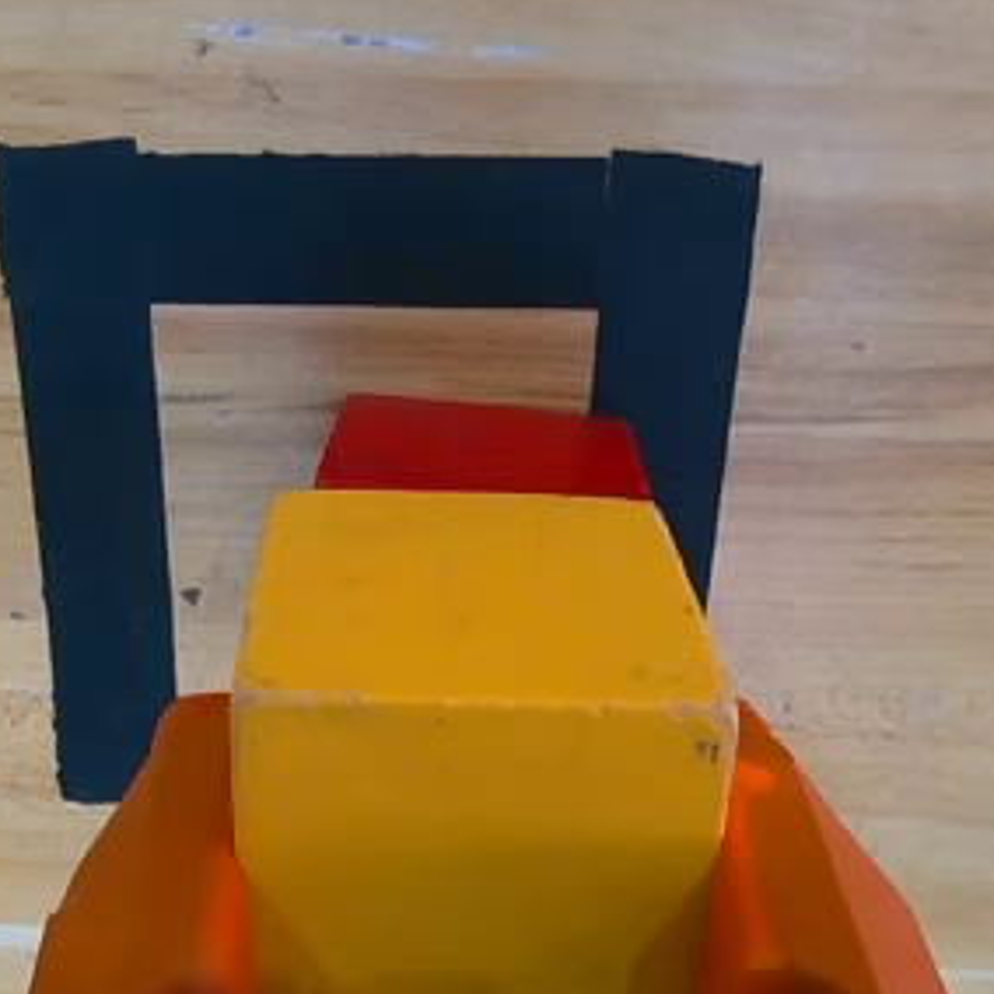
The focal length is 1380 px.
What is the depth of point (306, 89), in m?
0.177
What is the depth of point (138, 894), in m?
0.109
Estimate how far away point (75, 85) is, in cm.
17.9
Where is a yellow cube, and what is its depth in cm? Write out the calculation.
Position in the image: (484, 712)
Edge pixels: (236, 778), (729, 778)
Size in the image = 729 - 236 = 493 px
Actual size ≈ 4.0 cm
Distance = focal length * actual size / size in the image = 1380 * 4.0 / 493 = 11.2 cm
